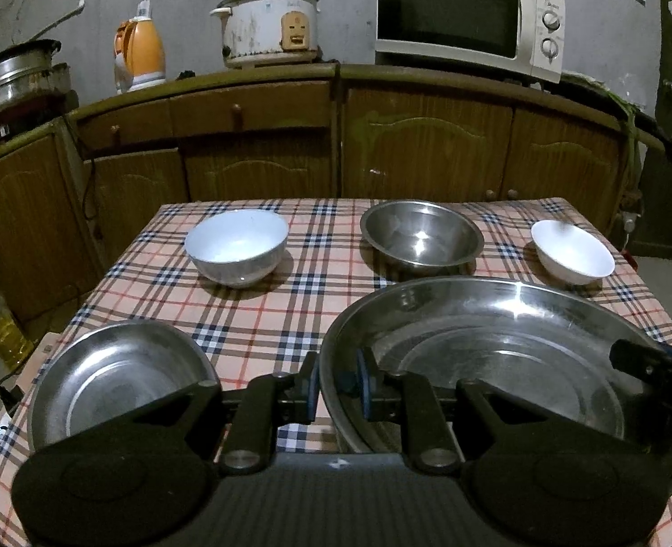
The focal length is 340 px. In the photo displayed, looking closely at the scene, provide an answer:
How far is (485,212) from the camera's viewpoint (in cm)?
57.7

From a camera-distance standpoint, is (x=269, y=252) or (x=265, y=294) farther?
(x=265, y=294)

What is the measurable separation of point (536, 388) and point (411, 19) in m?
0.739

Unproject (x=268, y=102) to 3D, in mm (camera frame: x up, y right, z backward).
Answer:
(353, -141, -619)

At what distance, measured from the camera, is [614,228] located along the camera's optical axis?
0.713 metres

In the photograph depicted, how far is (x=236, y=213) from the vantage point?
16.97 inches

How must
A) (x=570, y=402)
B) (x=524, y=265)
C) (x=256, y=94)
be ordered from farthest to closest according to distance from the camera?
(x=256, y=94)
(x=524, y=265)
(x=570, y=402)

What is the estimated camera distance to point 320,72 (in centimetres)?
59.1

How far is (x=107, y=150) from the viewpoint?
0.714 metres

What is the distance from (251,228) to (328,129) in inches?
13.99

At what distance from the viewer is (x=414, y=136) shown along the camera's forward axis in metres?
0.654

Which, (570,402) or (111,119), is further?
(111,119)

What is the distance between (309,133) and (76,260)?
831 millimetres

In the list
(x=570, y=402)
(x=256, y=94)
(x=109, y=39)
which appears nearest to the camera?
(x=570, y=402)

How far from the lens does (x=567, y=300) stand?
0.666 ft

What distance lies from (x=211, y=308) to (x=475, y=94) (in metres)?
0.636

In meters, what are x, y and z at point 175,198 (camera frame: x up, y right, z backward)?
(0.195, -0.412, -0.777)

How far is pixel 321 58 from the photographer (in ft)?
3.149

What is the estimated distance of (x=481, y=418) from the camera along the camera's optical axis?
0.072 meters

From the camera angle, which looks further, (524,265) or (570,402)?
(524,265)

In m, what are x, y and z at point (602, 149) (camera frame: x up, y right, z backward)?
(0.309, 0.648, -0.584)

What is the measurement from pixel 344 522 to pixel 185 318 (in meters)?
0.367

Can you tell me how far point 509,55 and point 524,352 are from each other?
0.716 meters
